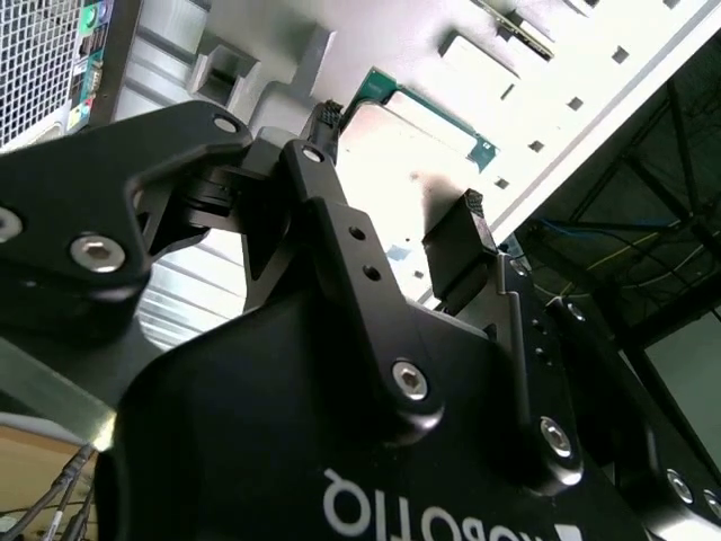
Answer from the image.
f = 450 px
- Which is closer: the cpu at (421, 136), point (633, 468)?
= point (633, 468)
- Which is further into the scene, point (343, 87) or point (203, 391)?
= point (343, 87)
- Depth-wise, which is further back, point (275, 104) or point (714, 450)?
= point (714, 450)
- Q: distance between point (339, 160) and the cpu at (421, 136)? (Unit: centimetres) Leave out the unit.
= 2.7
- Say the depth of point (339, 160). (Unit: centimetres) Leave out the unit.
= 14.2
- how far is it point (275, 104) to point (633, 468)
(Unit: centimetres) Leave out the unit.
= 27.7
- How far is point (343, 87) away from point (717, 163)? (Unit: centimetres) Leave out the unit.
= 125.7
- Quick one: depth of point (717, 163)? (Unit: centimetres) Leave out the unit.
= 114.1
